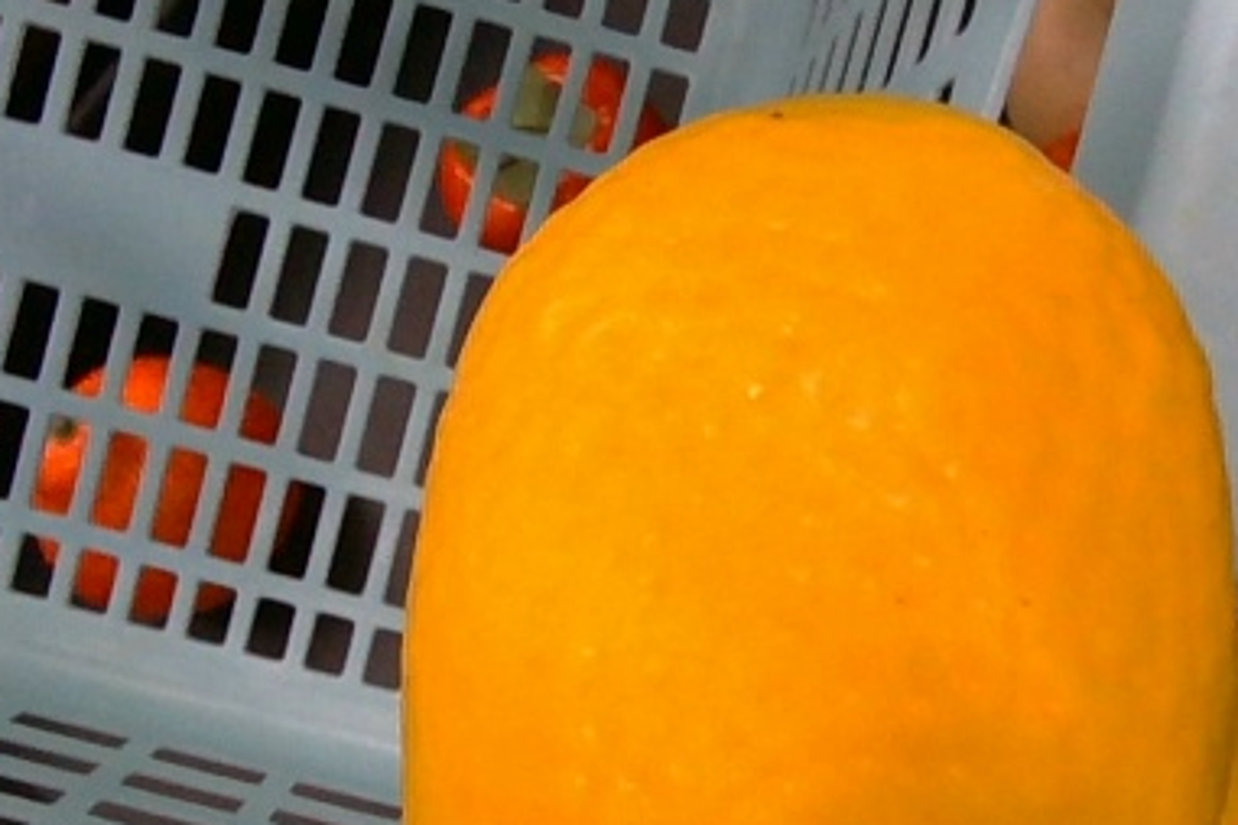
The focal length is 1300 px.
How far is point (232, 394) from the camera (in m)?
0.263
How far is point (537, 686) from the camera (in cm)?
6.5
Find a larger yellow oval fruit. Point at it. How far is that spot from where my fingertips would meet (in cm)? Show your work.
Where the fingertips would meet: at (781, 809), depth ≈ 10.0 cm
Larger yellow oval fruit: at (820, 641), depth ≈ 6.2 cm
Ahead = object depth − fingertip depth = 6.2 − 10.0 = -3.8 cm
Right of the fingertips ≈ -0.1 cm
Down from the fingertips ≈ -1.7 cm
Distance = √(ahead² + right² + down²) = √((-3.8)² + (-0.1)² + (-1.7)²) = 4.2 cm
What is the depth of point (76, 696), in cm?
28.9
